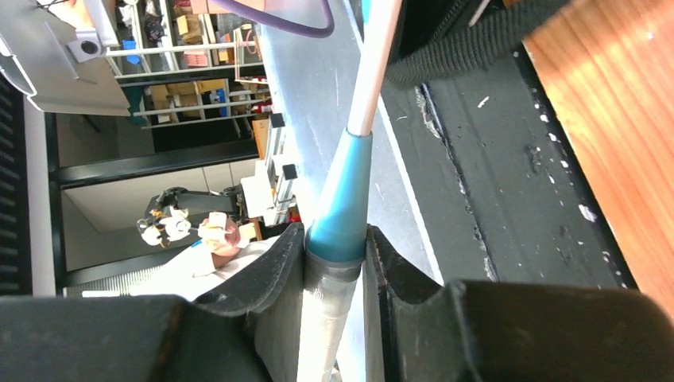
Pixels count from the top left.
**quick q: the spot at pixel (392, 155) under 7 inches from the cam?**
no

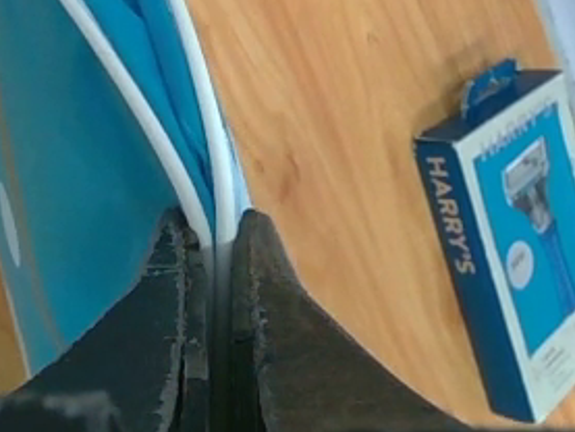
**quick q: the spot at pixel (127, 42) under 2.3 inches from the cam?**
no

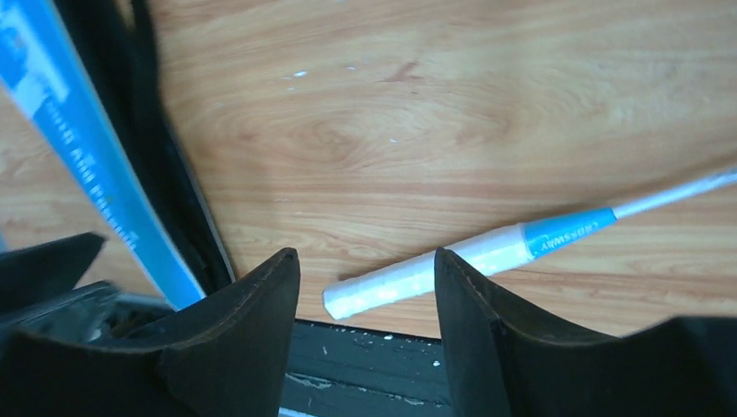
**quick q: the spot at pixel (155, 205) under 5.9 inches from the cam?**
no

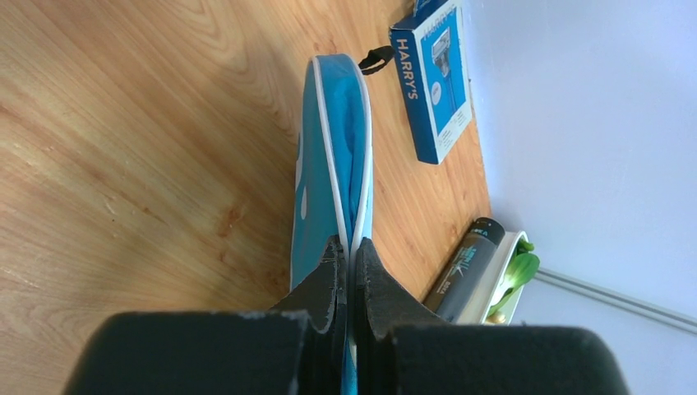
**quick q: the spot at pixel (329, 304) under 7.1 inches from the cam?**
yes

